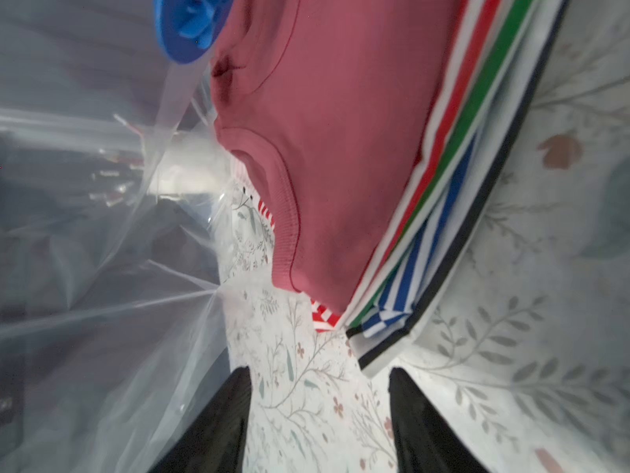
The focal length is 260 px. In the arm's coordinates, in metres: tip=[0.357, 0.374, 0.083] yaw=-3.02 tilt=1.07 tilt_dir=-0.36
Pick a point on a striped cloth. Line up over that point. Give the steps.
Striped cloth: at (397, 298)
Going straight down, the gripper lands at: (439, 340)
Gap right in the picture ≈ -0.009 m
Gap up in the picture ≈ 0.020 m
Picture right, in the arm's axes = (cos(yaw), sin(yaw)) = (cos(-3.02), sin(-3.02)) = (-0.993, -0.121)
Picture up, in the arm's axes = (-sin(yaw), cos(yaw)) = (0.121, -0.993)
Move = gap right · picture right + gap up · picture up = -0.009 · (-0.993, -0.121) + 0.020 · (0.121, -0.993) = (0.011, -0.019) m
Target = tip + move = (0.357, 0.374) + (0.011, -0.019) = (0.368, 0.355) m
Distance to move = √(0.011² + (-0.019)²) = 0.022 m
Already lined up (within 0.02 m)? 0.022 ≥ 0.02, so no
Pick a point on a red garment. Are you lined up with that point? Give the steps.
Red garment: at (327, 73)
Going straight down, the gripper lands at: (439, 340)
Gap right in the picture ≈ -0.043 m
Gap up in the picture ≈ 0.127 m
Picture right, in the arm's axes = (cos(yaw), sin(yaw)) = (cos(-3.02), sin(-3.02)) = (-0.993, -0.121)
Picture up, in the arm's axes = (-sin(yaw), cos(yaw)) = (0.121, -0.993)
Move = gap right · picture right + gap up · picture up = -0.043 · (-0.993, -0.121) + 0.127 · (0.121, -0.993) = (0.058, -0.121) m
Target = tip + move = (0.357, 0.374) + (0.058, -0.121) = (0.415, 0.253) m
Distance to move = √(0.058² + (-0.121)²) = 0.134 m
Lined up (within 0.02 m)? 0.134 ≥ 0.02, so no
